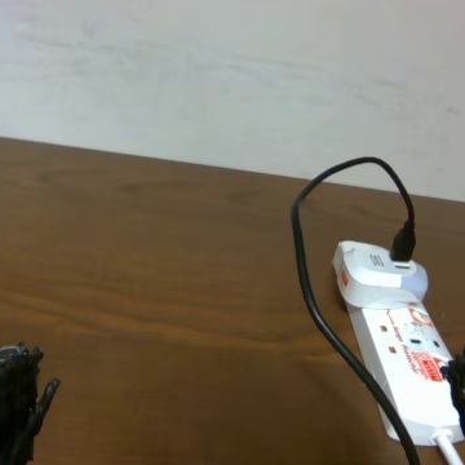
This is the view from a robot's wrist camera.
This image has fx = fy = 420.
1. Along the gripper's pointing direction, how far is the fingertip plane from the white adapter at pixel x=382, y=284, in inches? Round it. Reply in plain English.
The fingertips would draw even with the white adapter at pixel x=382, y=284 after a forward move of 8 inches.
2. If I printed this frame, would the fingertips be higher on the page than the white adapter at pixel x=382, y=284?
No.
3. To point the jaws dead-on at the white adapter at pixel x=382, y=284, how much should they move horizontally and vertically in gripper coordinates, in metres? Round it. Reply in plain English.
To center the white adapter at pixel x=382, y=284 on the tool axis, the gripper moves 0.12 metres to the right and 0.11 metres down.
